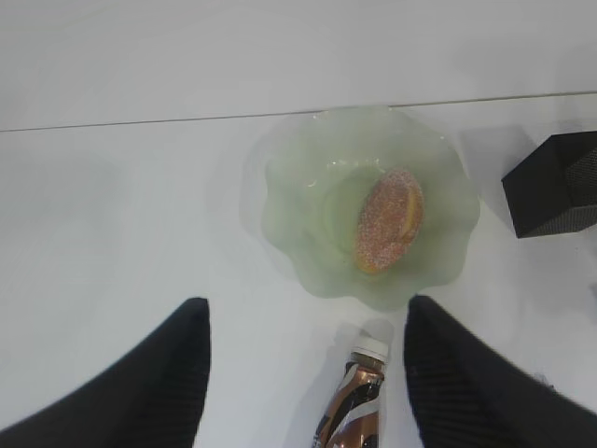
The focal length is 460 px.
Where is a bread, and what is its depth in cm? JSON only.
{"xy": [388, 219], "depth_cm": 44.7}
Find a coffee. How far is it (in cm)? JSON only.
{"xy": [359, 411], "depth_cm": 40.6}
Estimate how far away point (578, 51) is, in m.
0.590
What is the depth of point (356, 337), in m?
0.474
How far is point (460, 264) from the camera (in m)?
0.448
